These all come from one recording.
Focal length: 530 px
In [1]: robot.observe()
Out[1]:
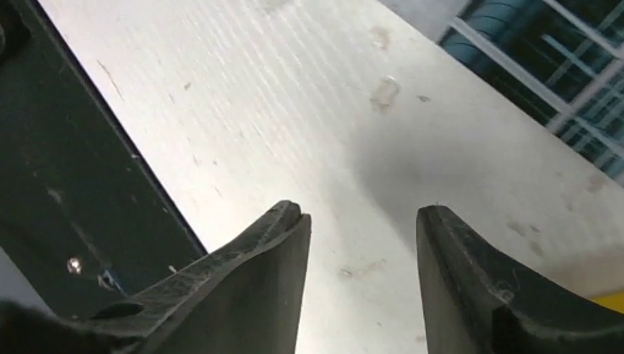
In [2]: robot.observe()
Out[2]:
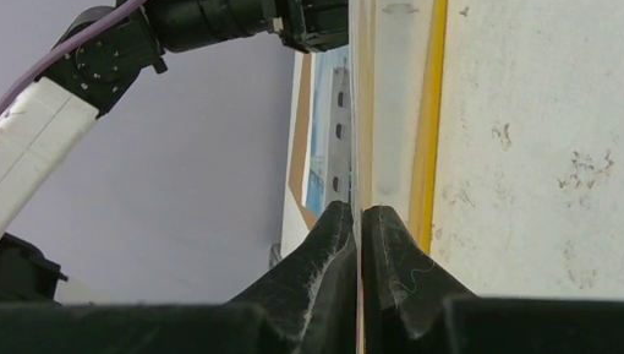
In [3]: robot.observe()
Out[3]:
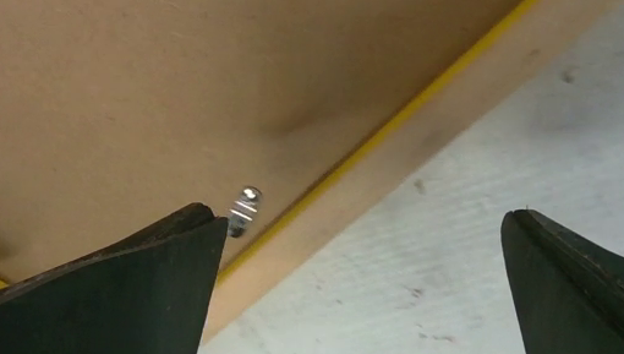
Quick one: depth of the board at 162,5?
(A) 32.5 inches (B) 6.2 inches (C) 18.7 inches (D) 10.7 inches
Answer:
B
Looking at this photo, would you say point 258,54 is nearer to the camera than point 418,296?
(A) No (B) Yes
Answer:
B
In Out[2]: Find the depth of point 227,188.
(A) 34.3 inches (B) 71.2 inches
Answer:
A
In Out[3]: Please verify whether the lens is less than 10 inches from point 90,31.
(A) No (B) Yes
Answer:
B
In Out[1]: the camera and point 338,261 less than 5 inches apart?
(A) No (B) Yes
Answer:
A
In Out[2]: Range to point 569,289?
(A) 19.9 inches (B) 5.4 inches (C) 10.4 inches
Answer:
C
